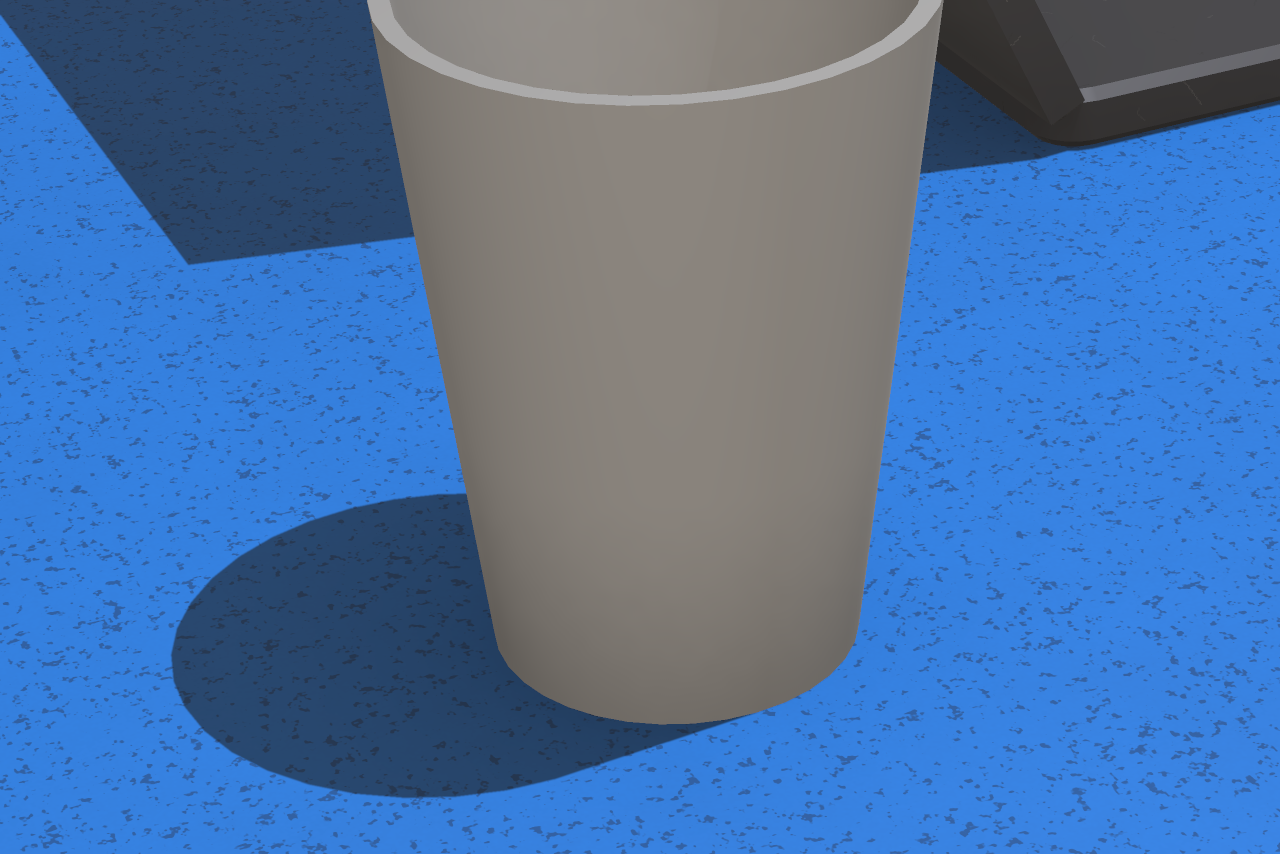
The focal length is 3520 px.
1. Is the point at [336, 298] more distant from the camera than 90 cm?
A: No
B: Yes
A
2. Is the gap between the camera and the cup @ [665, 322] smaller than 20 cm?
A: No
B: Yes
A
3. how far away is the point at [538, 678] from the camera in this shot
A: 51.2 cm
B: 31.1 cm
A
4. What distance separates the point at [628, 9] from the camera?
A: 51.6 cm
B: 95.7 cm
A
5. What's the depth of the point at [440, 450] in this frame?
A: 89.8 cm
B: 57.5 cm
B
6. So how far away from us is the point at [11, 746] in this picture?
A: 93.5 cm
B: 50.6 cm
C: 27.4 cm
B
